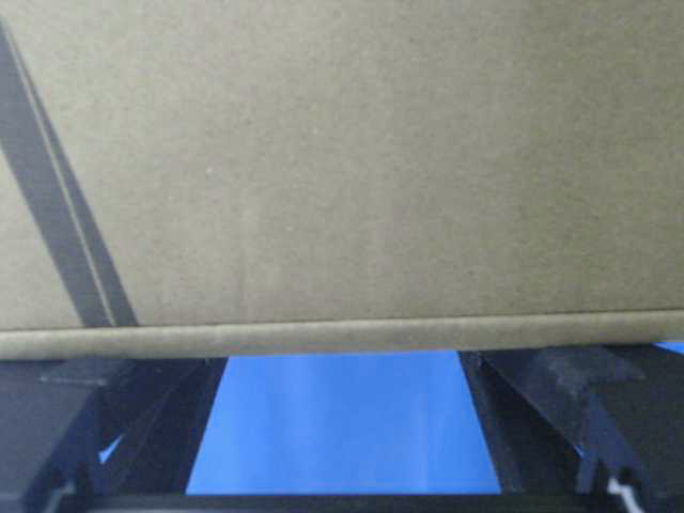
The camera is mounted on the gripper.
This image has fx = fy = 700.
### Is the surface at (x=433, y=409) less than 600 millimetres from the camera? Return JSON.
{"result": true}

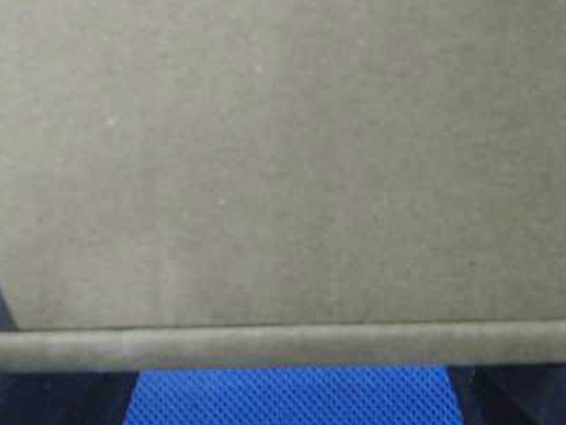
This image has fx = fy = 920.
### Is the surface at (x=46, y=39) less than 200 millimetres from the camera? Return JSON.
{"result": true}

